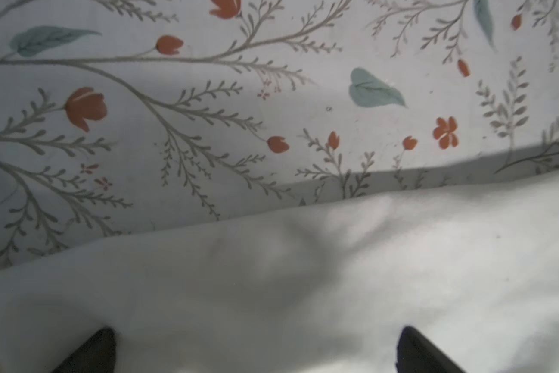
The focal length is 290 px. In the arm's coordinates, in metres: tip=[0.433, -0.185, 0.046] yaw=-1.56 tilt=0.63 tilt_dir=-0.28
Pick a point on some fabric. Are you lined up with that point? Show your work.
Fabric: pixel (259, 311)
Going straight down, the gripper lands at: (242, 327)
Offset right in the picture: about 0.007 m
Offset up in the picture: about 0.005 m
Picture right, in the arm's axes = (cos(yaw), sin(yaw)) = (cos(-1.56), sin(-1.56)) = (0.011, -1.000)
Picture up, in the arm's axes = (-sin(yaw), cos(yaw)) = (1.000, 0.011)
Move = offset right * picture right + offset up * picture up = 0.007 * (0.011, -1.000) + 0.005 * (1.000, 0.011) = (0.005, -0.007) m
Goal = tip + move = (0.433, -0.185) + (0.005, -0.007) = (0.438, -0.192) m
Distance to move = sqrt(0.005^2 + (-0.007)^2) = 0.009 m
Lined up (within 0.02 m)? 0.009 < 0.02, so yes
